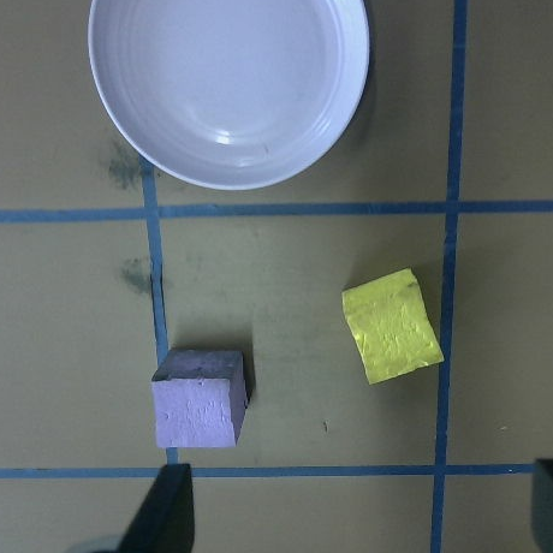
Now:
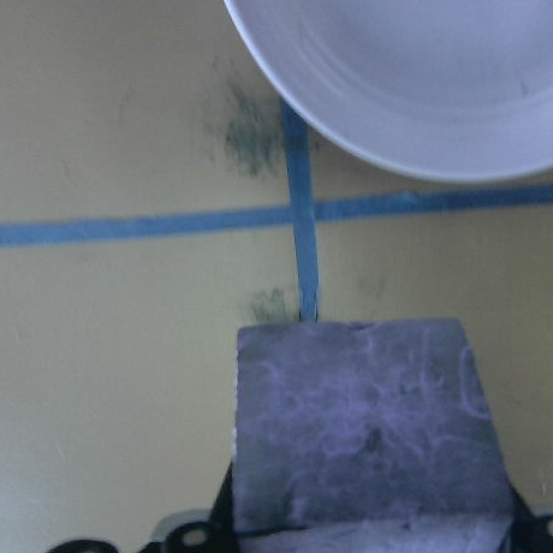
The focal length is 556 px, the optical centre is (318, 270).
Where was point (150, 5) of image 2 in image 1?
[74, 98]
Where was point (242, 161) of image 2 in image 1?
[117, 181]
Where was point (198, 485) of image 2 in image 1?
[84, 406]
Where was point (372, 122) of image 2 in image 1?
[180, 158]
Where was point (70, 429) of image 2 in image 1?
[3, 353]
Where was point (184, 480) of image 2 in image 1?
[74, 401]
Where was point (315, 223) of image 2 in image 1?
[159, 219]
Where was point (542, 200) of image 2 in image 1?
[289, 212]
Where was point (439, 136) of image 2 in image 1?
[218, 168]
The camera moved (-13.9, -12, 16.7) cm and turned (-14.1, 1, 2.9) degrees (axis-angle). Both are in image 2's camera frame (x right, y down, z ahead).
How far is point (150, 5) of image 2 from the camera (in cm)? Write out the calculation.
Match in image 1: (74, 98)
Lens distortion: small
With the camera's turn undone = (74, 98) rotated by (14.1, -1, -2.9) degrees = (20, -55)
Shift in x = 20 - 150 = -130 px
Pixels from centre = 20 - 318 = -298 px
Depth = (focal length * move right - pixels from centre * move ahead) / shift = (556 * (-13.9) - (-298) * 16.7) / (-130) = (-7728.4 - (-4976.6)) / (-130) = -2751.8 / (-130) = 21.2 cm
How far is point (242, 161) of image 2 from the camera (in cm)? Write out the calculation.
Match in image 1: (117, 181)
Lens distortion: small
With the camera's turn undone = (117, 181) rotated by (14.1, -1, -2.9) degrees = (83, 42)
Shift in x = 83 - 242 = -159 px
Pixels from centre = 83 - 318 = -235 px
Depth = (focal length * move right - pixels from centre * move ahead) / shift = (556 * (-13.9) - (-235) * 16.7) / (-159) = (-7728.4 - (-3924.5)) / (-159) = -3803.9 / (-159) = 23.9 cm
